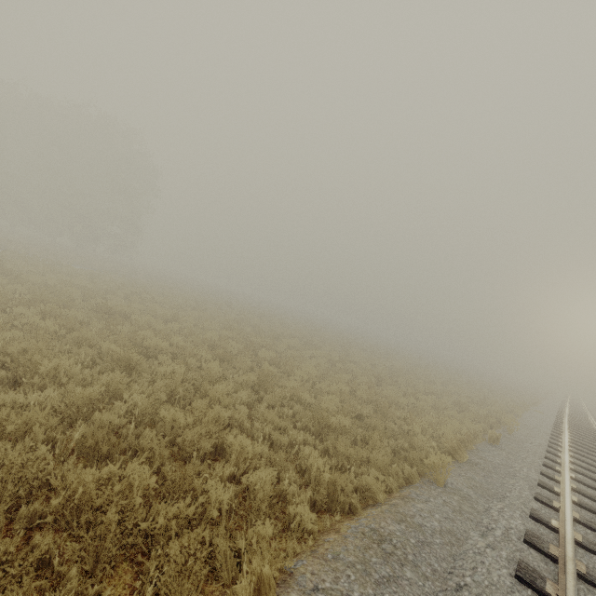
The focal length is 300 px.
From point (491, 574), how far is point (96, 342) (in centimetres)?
933

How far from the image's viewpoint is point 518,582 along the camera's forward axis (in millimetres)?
3545

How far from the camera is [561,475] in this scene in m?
7.75

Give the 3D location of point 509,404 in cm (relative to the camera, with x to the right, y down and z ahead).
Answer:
(1415, 712, 1991)

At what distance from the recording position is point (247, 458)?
4949mm

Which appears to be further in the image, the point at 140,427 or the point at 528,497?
the point at 528,497

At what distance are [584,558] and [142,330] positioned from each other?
457 inches

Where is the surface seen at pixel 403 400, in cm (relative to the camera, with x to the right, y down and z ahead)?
(405, 395, 1143)

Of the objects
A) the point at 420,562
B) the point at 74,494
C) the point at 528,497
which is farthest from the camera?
the point at 528,497

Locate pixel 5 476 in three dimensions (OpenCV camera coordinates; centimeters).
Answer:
(-312, 190, 318)

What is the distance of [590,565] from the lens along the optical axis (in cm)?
432

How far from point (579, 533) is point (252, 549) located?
5.84 meters

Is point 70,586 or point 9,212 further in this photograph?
point 9,212

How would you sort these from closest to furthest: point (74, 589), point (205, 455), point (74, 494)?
point (74, 589) → point (74, 494) → point (205, 455)

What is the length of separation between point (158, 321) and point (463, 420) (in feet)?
41.8

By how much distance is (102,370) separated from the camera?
676 cm

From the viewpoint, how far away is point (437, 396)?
1549 centimetres

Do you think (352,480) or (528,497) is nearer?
(352,480)

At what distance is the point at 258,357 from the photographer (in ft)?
38.0

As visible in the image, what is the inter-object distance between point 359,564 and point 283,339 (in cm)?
1388
